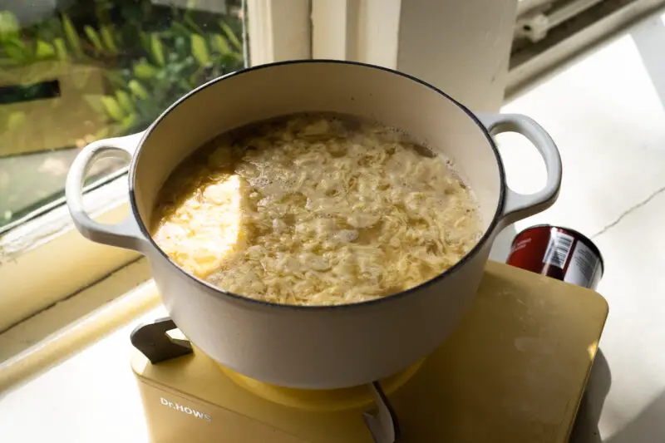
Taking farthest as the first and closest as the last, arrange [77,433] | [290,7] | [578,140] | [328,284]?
[578,140]
[290,7]
[77,433]
[328,284]

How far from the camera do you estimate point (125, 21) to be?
0.90 m

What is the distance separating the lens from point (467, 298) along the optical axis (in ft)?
1.77

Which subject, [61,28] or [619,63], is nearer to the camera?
[61,28]

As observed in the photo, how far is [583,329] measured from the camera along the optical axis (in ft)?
2.31

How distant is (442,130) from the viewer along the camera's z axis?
665 mm

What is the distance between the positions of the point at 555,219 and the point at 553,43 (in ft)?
1.39

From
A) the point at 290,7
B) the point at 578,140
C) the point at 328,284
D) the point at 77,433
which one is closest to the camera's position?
the point at 328,284

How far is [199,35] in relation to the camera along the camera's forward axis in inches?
38.8

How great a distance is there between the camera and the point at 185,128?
655mm

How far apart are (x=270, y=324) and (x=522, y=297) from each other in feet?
1.14

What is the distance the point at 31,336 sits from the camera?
896 millimetres

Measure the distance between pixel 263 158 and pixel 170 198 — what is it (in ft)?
0.32

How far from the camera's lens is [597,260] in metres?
0.86

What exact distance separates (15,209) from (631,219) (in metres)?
0.82

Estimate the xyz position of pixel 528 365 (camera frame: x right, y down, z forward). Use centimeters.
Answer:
(18, 13, 67)

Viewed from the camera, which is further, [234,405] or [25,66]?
[25,66]

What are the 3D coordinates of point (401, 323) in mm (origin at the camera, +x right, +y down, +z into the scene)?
(46, 68, 487)

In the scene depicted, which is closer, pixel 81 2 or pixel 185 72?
pixel 81 2

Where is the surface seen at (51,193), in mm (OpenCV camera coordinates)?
(-353, -35, 917)

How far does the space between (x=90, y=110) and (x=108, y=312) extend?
0.25 m

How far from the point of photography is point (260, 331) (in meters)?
0.48

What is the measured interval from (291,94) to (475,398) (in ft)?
1.08
